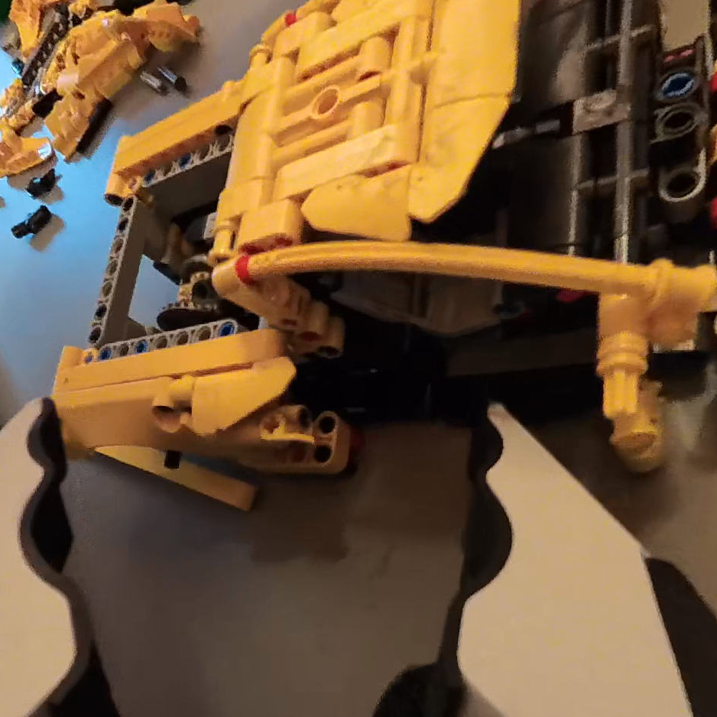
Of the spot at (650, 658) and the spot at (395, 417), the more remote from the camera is the spot at (395, 417).
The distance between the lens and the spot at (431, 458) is 16.4 cm.
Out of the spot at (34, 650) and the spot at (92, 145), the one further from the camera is the spot at (92, 145).
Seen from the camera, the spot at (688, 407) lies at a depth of 14.1 cm.
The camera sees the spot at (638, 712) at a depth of 6.6 cm.
